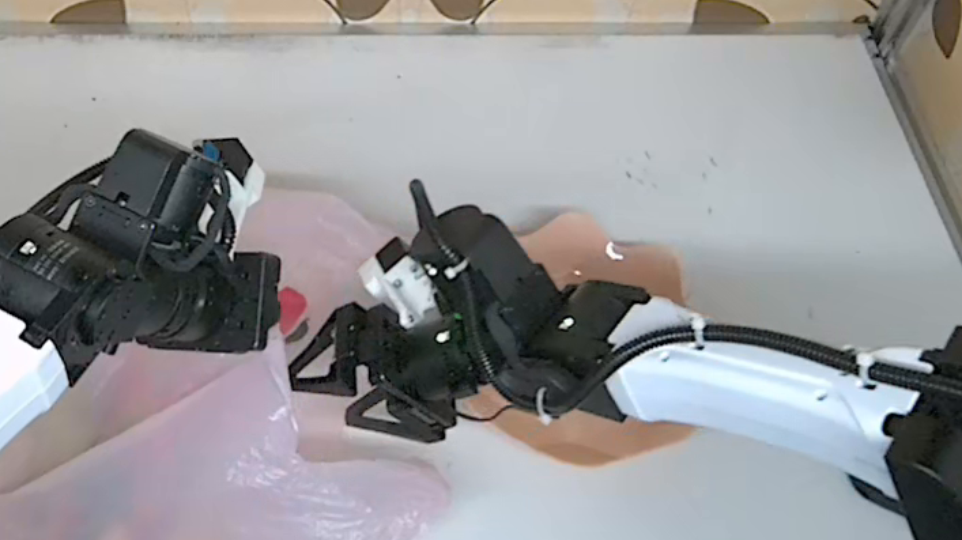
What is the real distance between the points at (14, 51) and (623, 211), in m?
0.74
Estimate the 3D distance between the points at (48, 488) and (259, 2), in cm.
65.4
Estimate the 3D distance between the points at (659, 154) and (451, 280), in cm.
53.8
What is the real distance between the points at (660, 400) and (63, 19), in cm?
91.3
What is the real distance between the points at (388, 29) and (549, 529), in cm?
64.6
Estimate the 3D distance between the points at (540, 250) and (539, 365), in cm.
37.1
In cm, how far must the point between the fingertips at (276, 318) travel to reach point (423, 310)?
11.6
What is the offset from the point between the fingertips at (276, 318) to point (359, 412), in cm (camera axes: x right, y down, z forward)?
6.4, 8.9, 6.1
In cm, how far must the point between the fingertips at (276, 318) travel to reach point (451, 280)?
17.0
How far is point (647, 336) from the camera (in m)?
0.58
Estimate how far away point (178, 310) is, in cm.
62.2
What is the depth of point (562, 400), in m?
0.63
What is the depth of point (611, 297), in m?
0.64
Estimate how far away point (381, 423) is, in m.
0.80
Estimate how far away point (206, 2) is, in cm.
123.4
